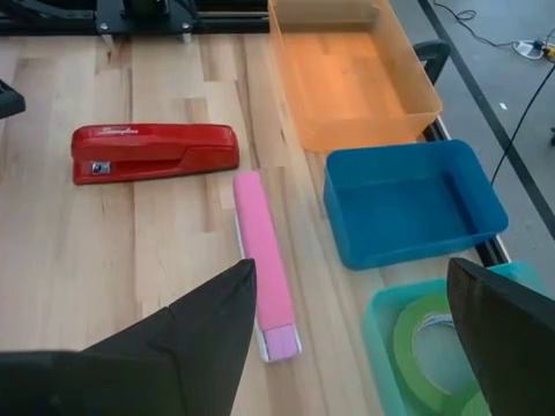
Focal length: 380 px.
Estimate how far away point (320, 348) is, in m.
0.38
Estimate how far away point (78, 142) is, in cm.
37.9
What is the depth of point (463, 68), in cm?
201.7
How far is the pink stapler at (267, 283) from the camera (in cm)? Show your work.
Actual span: about 17.8 cm
Edges: (245, 172), (282, 359)
Span in pixels = sqrt((282 - 245)^2 + (359 - 172)^2) = 191 px
Distance = focal length * actual span / span in pixels = 380 * 17.8 / 191 = 35.4 cm
